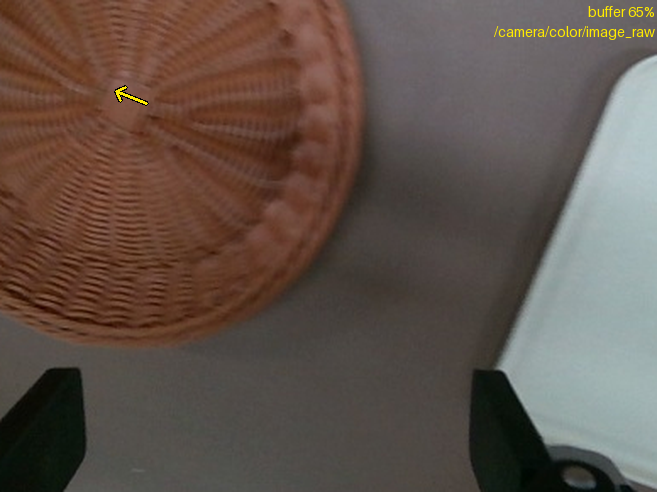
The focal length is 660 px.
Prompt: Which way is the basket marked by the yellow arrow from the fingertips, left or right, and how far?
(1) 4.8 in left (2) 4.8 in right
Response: 1

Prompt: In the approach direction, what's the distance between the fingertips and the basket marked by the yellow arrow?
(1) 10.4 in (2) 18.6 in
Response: 1

